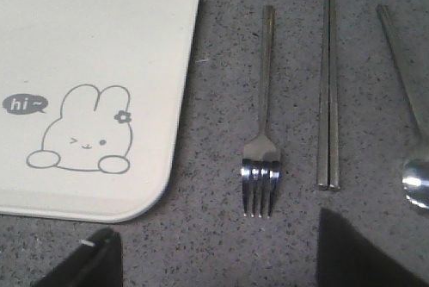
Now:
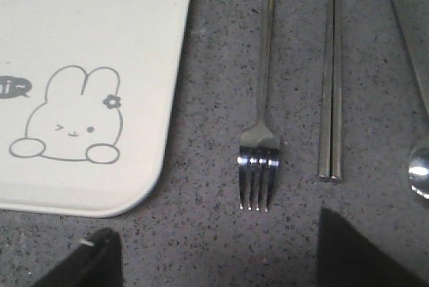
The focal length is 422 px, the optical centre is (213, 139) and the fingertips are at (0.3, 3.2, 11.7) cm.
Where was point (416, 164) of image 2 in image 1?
[409, 174]
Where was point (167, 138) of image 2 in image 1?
[174, 150]
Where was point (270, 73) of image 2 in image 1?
[270, 91]
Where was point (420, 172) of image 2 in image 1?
[414, 183]
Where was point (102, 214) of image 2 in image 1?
[113, 219]
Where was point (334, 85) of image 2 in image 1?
[331, 102]
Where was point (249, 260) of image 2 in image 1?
[253, 263]
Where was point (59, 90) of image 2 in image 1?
[74, 106]
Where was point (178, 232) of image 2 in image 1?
[185, 237]
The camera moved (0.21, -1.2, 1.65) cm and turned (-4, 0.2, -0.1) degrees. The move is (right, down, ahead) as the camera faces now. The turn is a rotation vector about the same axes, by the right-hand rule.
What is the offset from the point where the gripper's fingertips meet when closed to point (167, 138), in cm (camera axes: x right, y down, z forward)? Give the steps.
Match in image 1: (174, 150)
Lens distortion: small
Without the rotation = (174, 150) rotated by (4, -0.2, 0.1) degrees = (172, 120)
Disparity in y = 120 - 138 = -18 px
Pixels from centre = 120 - 139 = -19 px
Depth = (focal length * move down - pixels from centre * move ahead) / disparity = (422 * (-1.2) - (-19) * 1.65) / (-18) = (-506.4 - (-31.35)) / (-18) = -475.05 / (-18) = 26.4 cm
Right of the camera = (x - centre x) * depth / focal length = (167 - 213) * 26.4 / 422 = -2.9 cm
Down from the camera = (y - centre y) * depth / focal length = (138 - 139) * 26.4 / 422 = -0.1 cm
Offset = (right, down, depth) - fingertips = (-2.9, -0.1, 26.4) - (0.3, 3.2, 11.7) = (-3.2, -3.3, 14.7) cm
If I closed now, would that point be between the fingertips? no
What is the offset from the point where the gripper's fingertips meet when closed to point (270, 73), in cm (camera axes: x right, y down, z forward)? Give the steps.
Match in image 1: (270, 91)
Lens distortion: small, but the shift is too small to rely on once the turn is undone
Depth by eye ~ 28.8 cm
Right of the camera = (x - centre x) * depth / focal length = (270 - 213) * 28.8 / 422 = 3.9 cm
Down from the camera = (y - centre y) * depth / focal length = (73 - 139) * 28.8 / 422 = -4.5 cm
Offset = (right, down, depth) - fingertips = (3.9, -4.5, 28.8) - (0.3, 3.2, 11.7) = (3.6, -7.7, 17.1) cm
If I closed now, would that point be between the fingertips? no
